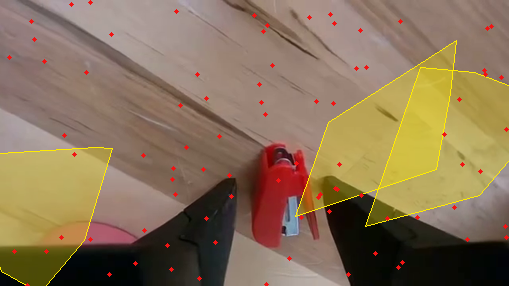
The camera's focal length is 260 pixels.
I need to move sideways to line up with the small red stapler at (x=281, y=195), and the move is 0.003 m left.
